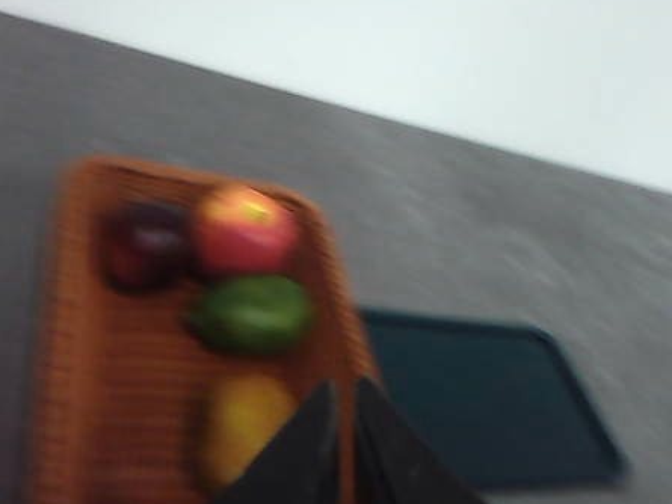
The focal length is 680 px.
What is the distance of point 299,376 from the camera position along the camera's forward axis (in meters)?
0.47

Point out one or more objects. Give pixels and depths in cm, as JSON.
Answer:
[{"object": "flat dark rectangular plate", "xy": [487, 400], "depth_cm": 56.1}, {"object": "green fruit", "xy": [252, 313], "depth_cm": 44.7}, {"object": "basket", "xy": [110, 371], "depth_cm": 42.5}, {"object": "dark purple fruit", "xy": [142, 242], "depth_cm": 44.8}, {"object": "red apple", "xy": [246, 230], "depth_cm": 47.5}]

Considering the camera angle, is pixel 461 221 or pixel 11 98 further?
pixel 461 221

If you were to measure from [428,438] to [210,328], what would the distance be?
0.18 m

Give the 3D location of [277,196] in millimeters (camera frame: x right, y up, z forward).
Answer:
(-47, 44, 546)

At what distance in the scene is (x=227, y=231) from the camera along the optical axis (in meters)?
0.47

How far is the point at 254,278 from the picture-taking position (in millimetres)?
465

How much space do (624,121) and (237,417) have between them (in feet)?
2.75

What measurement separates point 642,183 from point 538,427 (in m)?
0.68

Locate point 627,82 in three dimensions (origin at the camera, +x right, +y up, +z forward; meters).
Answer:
(0.408, 0.239, 0.953)

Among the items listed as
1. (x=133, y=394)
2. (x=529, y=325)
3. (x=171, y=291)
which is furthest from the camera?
(x=529, y=325)

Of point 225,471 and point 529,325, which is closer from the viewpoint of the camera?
point 225,471

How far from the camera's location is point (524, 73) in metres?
0.90

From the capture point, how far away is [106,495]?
0.37 m

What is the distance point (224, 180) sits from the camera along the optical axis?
0.53 m

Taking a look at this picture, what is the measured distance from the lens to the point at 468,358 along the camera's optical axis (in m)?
0.59

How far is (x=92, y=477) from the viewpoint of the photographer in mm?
372

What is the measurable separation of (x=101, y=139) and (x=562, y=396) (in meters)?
0.47
